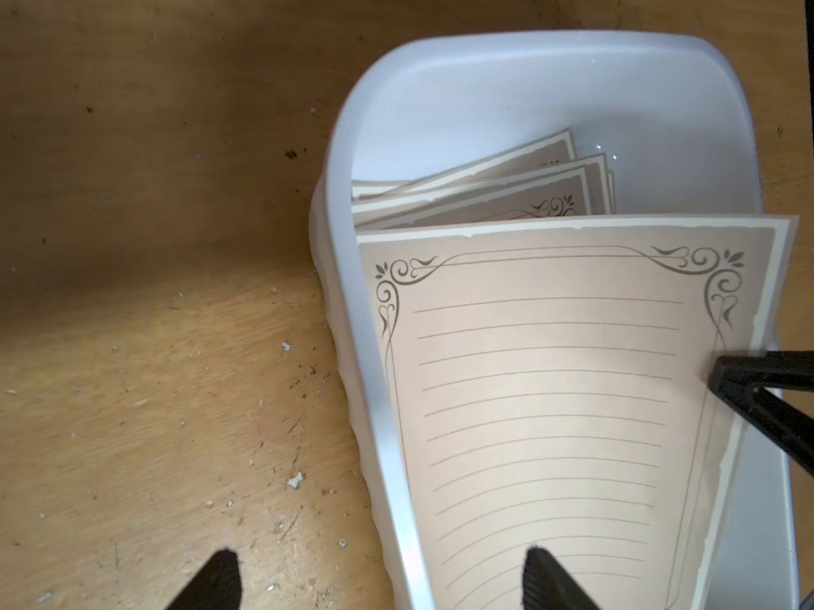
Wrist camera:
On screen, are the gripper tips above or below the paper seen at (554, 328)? In the shot, the gripper tips are below the paper seen at (554, 328).
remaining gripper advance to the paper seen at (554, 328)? About 11.7 centimeters along the axis.
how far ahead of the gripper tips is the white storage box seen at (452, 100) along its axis 11.5 centimeters ahead.
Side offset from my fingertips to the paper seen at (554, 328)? Roughly 8.6 centimeters to the right for the paper seen at (554, 328).
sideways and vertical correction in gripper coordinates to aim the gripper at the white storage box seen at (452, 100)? To center the white storage box seen at (452, 100) on the tool axis, the gripper moves 3.0 centimeters to the right and 8.6 centimeters up.
